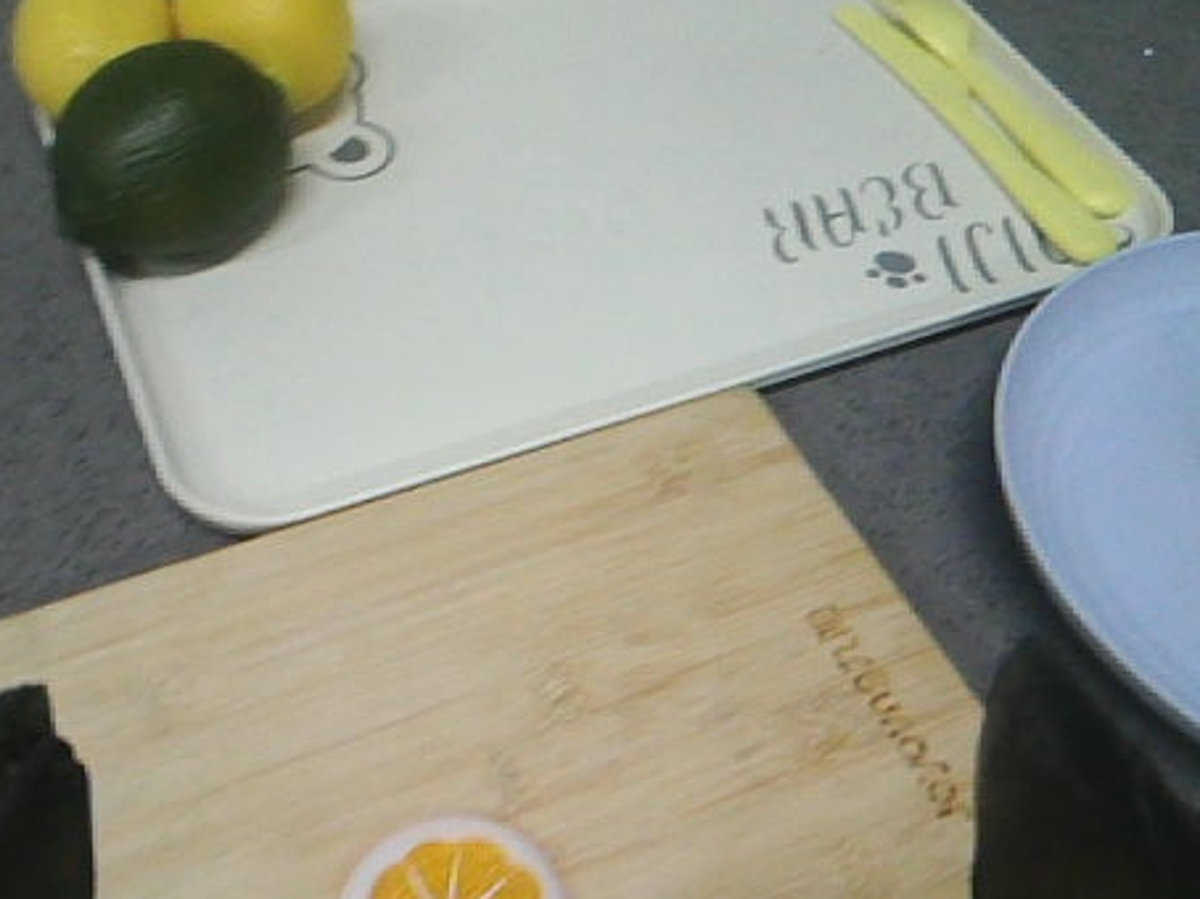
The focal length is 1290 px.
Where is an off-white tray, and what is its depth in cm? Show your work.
Location: (614, 183)
Edges: (104, 312), (895, 80)
Size in pixels = √((895 − 104)² + (312 − 80)²) = 824 px
Real size ≈ 32.5 cm
Depth = focal length × real size ÷ size in pixels = 1290 × 32.5 ÷ 824 = 50.9 cm
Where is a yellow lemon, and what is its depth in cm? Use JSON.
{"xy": [93, 6], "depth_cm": 45.7}
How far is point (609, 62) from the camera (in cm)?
53.8
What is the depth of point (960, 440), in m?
0.431
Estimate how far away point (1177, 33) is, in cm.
56.9
